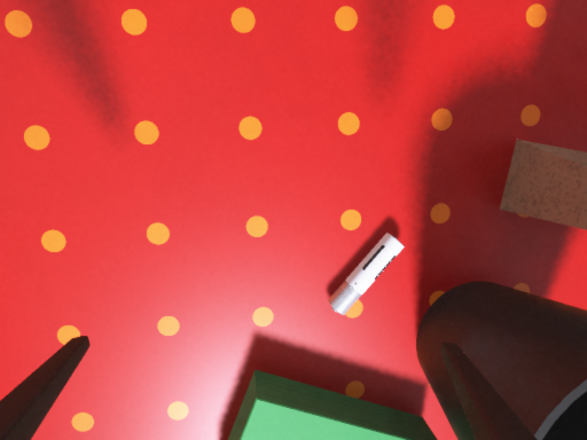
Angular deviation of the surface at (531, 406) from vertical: 8 degrees
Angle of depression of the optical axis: 78 degrees
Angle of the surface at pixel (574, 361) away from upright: 8 degrees
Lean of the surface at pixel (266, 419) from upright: 90 degrees
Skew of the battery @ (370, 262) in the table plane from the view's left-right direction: 49 degrees
